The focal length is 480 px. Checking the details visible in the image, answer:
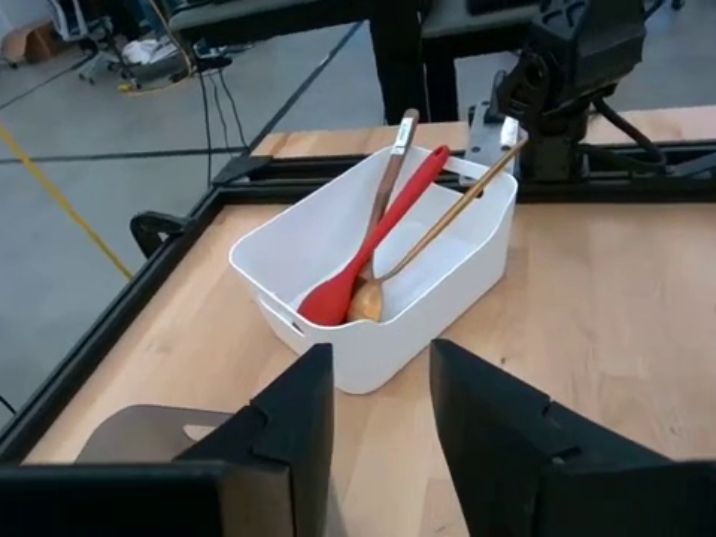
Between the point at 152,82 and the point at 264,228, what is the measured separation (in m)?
4.383

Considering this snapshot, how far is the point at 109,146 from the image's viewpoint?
127.48 inches

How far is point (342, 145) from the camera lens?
24.44 inches

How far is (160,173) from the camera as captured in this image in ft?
8.991

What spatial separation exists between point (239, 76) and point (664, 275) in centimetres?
388.0

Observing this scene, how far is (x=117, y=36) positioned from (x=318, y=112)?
253.4 centimetres

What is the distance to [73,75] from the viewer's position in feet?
16.416

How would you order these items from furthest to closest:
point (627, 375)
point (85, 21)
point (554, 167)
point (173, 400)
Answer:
point (85, 21) → point (554, 167) → point (173, 400) → point (627, 375)

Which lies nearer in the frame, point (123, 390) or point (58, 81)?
point (123, 390)

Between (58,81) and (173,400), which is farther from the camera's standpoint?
(58,81)

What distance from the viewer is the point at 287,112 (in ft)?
9.531

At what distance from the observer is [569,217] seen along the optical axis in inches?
17.42

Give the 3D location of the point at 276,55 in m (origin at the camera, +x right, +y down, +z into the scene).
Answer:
(-0.670, -1.743, 3.937)

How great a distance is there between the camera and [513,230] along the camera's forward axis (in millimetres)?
444

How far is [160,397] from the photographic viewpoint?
0.372m

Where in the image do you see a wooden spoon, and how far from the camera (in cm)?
[367,302], 35.7 cm

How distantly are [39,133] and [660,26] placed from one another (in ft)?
14.624

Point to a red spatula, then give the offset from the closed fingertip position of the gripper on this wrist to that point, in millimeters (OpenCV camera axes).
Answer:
(376,240), offset (10, -41, 265)

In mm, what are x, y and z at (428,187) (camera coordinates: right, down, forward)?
(61, -71, 425)
